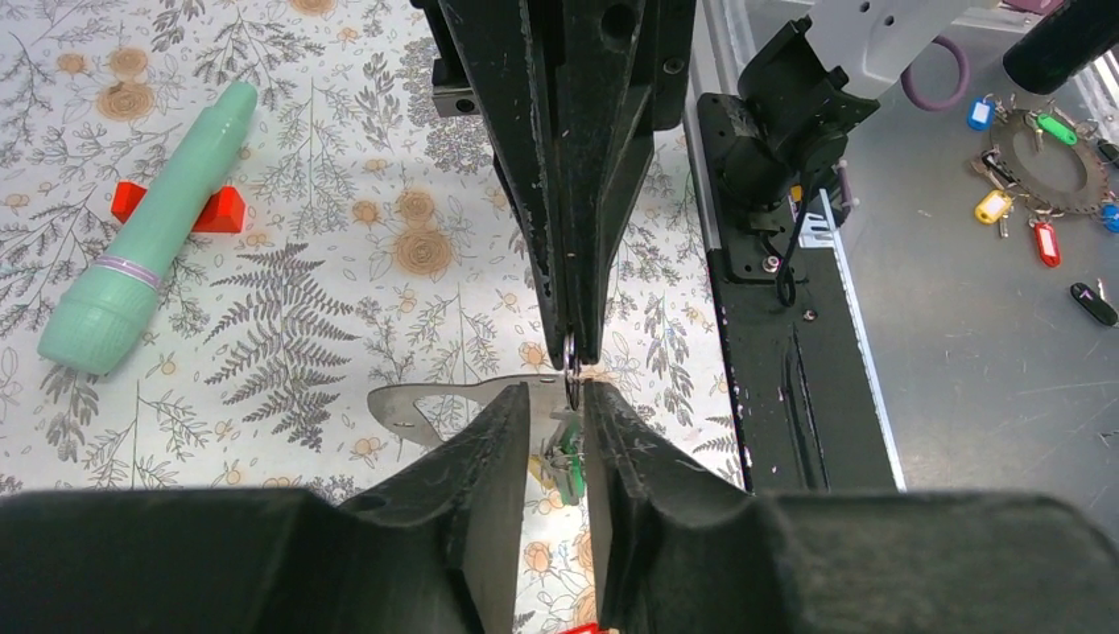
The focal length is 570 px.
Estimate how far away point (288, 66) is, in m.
0.48
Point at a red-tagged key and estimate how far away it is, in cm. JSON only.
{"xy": [1043, 230], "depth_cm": 56.1}
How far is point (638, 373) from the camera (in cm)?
43.4
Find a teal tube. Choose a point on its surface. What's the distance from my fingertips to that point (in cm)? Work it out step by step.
Where the fingertips would meet: pixel (553, 394), depth ~ 14.9 cm
Teal tube: pixel (106, 307), depth ~ 34.5 cm
Forward = object depth - fingertip depth = 34.5 - 14.9 = 19.6 cm
Right of the fingertips ~ -27.8 cm
Down from the fingertips ~ -2.9 cm
Distance = sqrt(forward**2 + right**2 + down**2) = sqrt(19.6**2 + (-27.8)**2 + (-2.9)**2) = 34.1 cm
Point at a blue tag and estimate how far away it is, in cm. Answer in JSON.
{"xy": [981, 115], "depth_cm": 61.0}
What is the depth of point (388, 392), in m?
0.40
